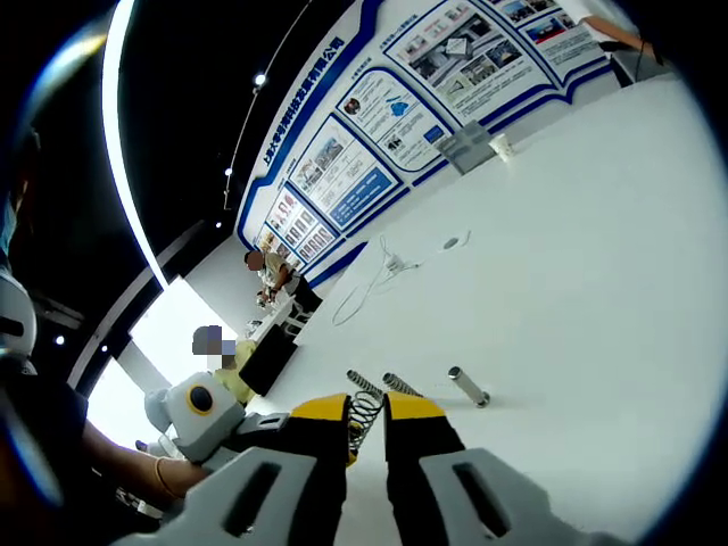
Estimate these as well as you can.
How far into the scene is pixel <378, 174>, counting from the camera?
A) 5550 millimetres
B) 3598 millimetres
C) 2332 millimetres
C)
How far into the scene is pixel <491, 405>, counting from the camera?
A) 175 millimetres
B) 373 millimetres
A)
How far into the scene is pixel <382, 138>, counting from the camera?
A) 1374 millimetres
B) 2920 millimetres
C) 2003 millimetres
C)
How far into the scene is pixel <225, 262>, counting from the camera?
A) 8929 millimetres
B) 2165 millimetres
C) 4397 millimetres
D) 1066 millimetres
C)
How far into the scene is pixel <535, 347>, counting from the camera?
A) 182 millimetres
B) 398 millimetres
A)
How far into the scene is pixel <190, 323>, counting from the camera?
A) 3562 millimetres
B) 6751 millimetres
A)
